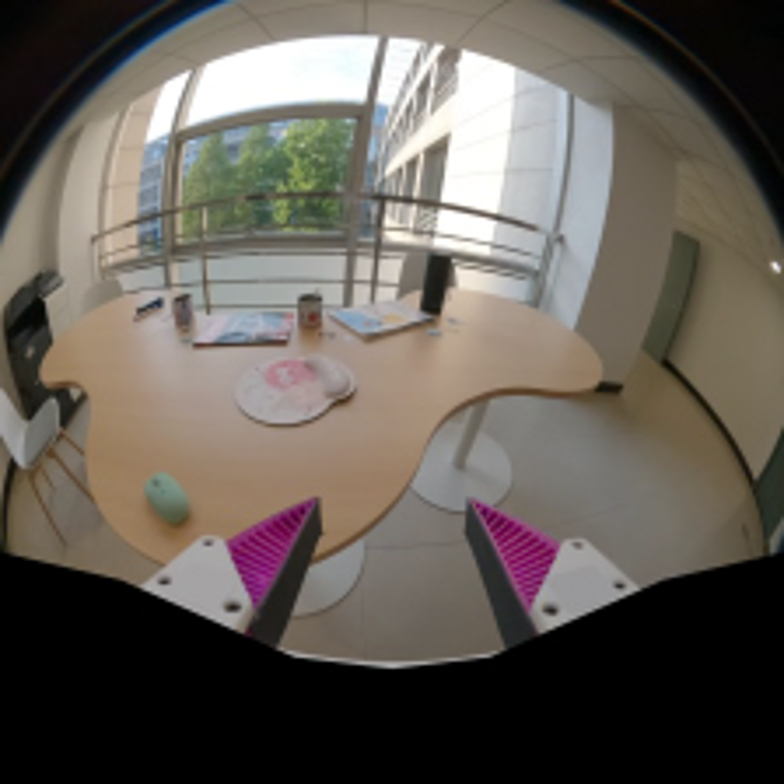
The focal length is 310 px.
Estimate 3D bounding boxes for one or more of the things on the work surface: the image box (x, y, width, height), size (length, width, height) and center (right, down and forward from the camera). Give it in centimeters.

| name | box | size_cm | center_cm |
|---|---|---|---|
| green computer mouse | [144, 472, 45, 53] | [9.2, 5.8, 3.2] | [-32.5, 15.5, 33.0] |

